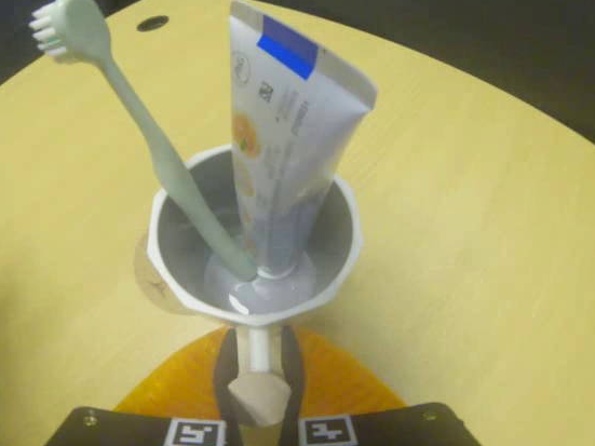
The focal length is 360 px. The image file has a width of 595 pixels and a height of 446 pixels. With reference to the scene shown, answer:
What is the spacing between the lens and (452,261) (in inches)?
10.03

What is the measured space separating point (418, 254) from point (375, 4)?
0.36 m

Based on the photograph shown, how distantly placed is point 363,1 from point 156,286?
0.45 metres

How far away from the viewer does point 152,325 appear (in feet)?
0.80

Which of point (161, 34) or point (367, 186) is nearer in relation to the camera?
point (367, 186)

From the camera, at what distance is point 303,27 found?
419 mm

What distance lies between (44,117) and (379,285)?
0.48 meters

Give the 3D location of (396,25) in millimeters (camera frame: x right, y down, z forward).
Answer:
(137, -280, 365)

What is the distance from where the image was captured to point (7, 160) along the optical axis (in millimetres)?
333

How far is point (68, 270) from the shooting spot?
0.867ft

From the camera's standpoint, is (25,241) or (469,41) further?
(469,41)

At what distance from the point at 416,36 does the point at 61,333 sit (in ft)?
1.75

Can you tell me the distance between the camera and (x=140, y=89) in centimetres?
37.3

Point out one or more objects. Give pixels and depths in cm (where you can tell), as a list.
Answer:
- wooden desktop (483, 214): 27.2 cm
- upright toothpaste (283, 138)
- toothbrush (126, 106)

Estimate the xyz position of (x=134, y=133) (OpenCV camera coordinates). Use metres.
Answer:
(-0.179, -0.109, 0.339)

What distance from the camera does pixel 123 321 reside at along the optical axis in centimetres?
24.4

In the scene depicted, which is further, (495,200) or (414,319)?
(495,200)

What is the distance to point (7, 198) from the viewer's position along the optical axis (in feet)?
1.00
